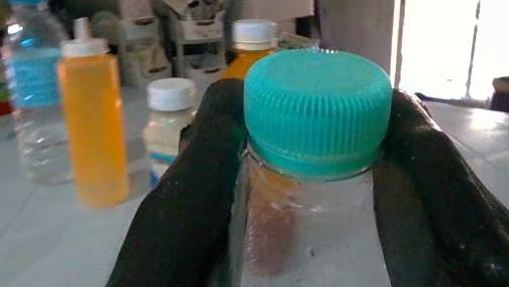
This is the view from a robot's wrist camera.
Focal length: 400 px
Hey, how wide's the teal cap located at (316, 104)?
0.027 m
